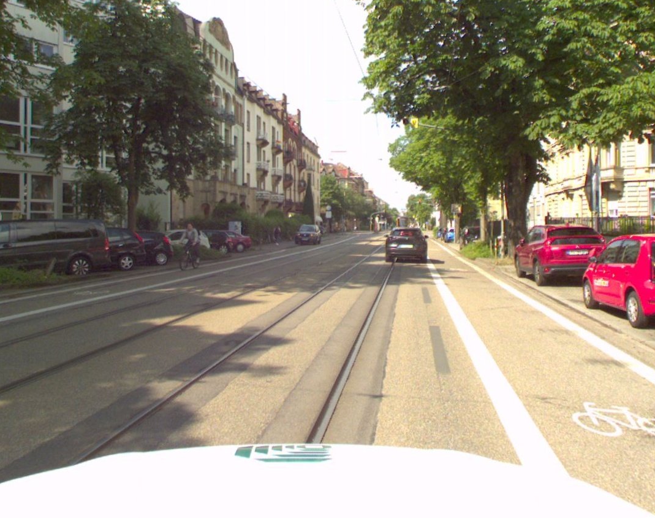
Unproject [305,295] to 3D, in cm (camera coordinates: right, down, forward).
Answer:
(-54, 78, 1318)

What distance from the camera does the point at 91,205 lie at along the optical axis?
32.6 m

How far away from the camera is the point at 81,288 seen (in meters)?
15.1

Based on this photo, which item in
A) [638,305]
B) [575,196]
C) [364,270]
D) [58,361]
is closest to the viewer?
[58,361]

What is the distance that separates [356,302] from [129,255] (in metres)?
12.0

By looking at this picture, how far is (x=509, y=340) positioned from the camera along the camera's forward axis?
8290mm

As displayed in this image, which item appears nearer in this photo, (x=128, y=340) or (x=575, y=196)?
(x=128, y=340)

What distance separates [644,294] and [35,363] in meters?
8.73

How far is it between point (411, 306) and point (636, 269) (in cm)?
370

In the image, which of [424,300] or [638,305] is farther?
[424,300]

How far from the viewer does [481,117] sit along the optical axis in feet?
82.6

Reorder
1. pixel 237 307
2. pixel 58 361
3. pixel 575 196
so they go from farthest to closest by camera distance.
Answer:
pixel 575 196 > pixel 237 307 > pixel 58 361

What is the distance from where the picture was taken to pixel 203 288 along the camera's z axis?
14641 millimetres

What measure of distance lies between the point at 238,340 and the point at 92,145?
2275 centimetres

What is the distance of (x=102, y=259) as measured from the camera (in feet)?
60.1

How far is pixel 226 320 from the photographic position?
31.2ft

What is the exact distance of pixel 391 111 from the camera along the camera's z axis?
30.8 meters

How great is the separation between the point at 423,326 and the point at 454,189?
1846 inches

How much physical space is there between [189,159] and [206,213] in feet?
74.3

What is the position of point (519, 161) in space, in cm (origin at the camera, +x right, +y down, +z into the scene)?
(739, -379, 2382)

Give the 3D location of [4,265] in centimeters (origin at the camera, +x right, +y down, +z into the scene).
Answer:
(-946, 19, 1659)

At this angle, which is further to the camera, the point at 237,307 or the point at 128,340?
the point at 237,307

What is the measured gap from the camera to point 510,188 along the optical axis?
79.9ft
